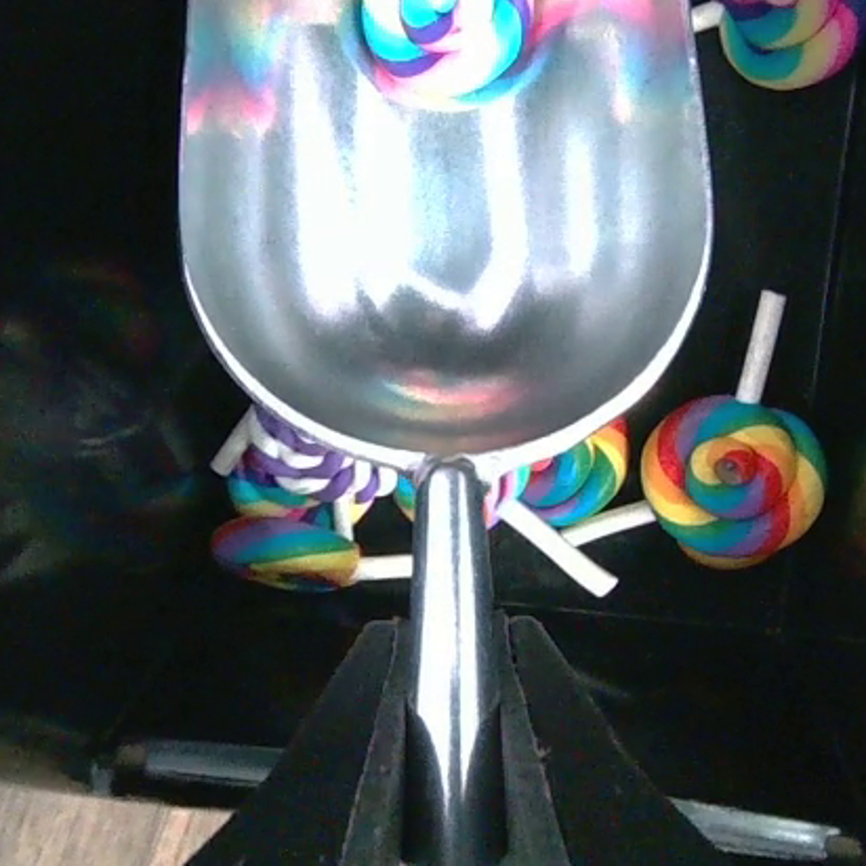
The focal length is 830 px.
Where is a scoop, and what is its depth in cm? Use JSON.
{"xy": [448, 293], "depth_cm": 10.1}
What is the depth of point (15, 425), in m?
0.09
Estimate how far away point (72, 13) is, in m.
0.09
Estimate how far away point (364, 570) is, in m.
0.14
